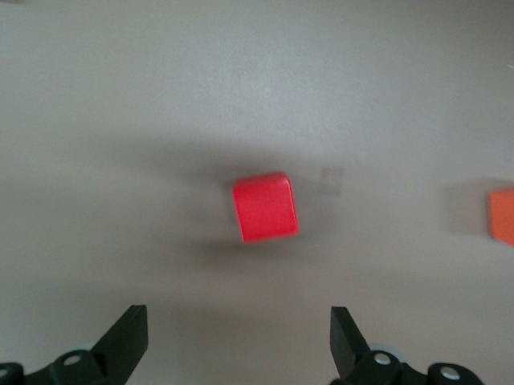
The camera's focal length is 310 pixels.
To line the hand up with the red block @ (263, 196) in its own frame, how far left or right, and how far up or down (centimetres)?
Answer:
right by 1.3 centimeters, then up by 5.2 centimeters
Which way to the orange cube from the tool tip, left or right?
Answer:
right
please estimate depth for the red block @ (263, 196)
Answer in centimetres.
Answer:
26.8 centimeters
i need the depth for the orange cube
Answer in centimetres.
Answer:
29.8 centimeters
